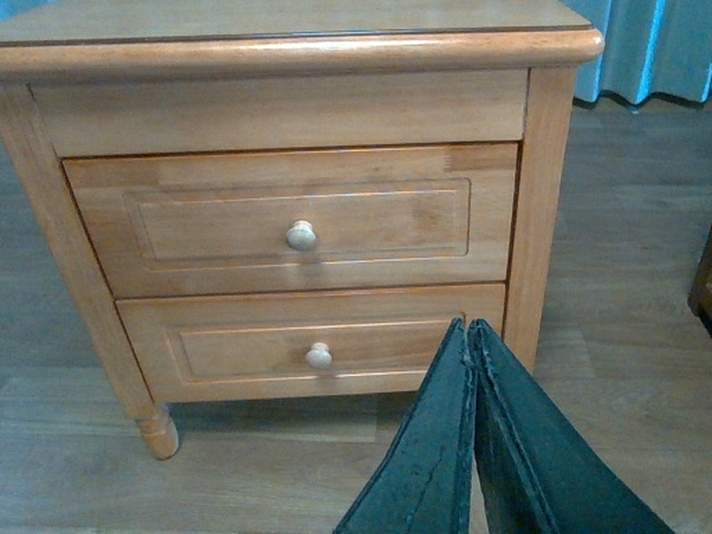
Give the distance from the end effector fingertips to the wooden nightstand at (287, 167).
a. 78.8 centimetres b. 37.3 centimetres

b.

